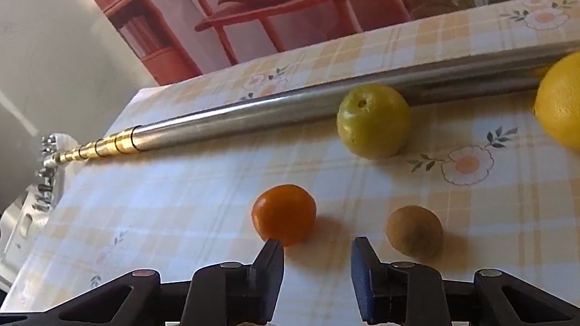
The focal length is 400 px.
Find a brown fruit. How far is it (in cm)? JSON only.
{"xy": [412, 229], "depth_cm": 18.6}
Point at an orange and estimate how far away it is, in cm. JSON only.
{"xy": [284, 210], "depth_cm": 22.7}
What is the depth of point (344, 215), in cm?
24.0
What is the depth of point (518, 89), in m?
0.23
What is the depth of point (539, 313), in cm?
7.0
